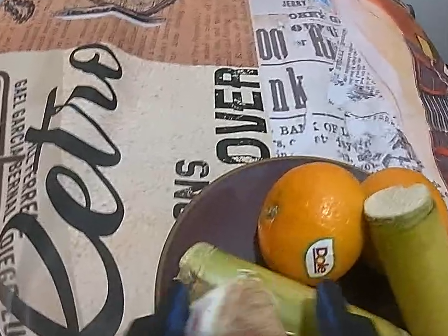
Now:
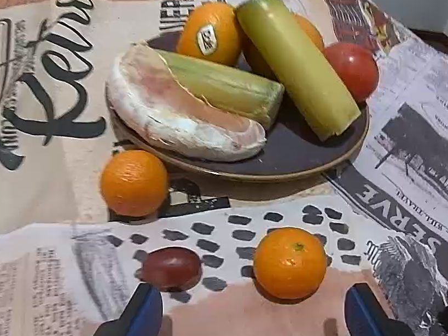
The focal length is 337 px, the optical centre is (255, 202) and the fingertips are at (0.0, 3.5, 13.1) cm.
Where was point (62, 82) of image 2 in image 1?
[81, 237]
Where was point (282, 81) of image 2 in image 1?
[411, 330]
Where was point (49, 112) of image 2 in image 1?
[68, 309]
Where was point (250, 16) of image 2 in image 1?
[394, 242]
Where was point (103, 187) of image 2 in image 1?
out of view
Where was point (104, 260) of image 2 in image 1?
out of view
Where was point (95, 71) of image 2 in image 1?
[128, 221]
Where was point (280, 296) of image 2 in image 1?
out of view
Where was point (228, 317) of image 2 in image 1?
out of view
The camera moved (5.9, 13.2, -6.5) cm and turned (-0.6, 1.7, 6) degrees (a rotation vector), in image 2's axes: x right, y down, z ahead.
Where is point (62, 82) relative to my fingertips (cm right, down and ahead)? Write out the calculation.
Same point in image 1: (81, 237)
Lens distortion: too large to triangulate
Depth ≈ 24.0 cm
Right of the camera ≈ -16.4 cm
Down from the camera ≈ -10.2 cm
Offset = (right, down, depth) - fingertips = (-16.4, -10.2, 24.0) - (0.0, 3.5, 13.1) = (-16.4, -13.7, 10.9) cm
Would the fingertips close on that exact spot? no
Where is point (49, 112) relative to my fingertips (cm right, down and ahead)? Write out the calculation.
Same point in image 1: (68, 309)
Lens distortion: too large to triangulate
Depth ≈ 21.3 cm
Right of the camera ≈ -15.5 cm
Down from the camera ≈ -6.8 cm
Offset = (right, down, depth) - fingertips = (-15.5, -6.8, 21.3) - (0.0, 3.5, 13.1) = (-15.5, -10.3, 8.2) cm
Would the fingertips close on that exact spot? no
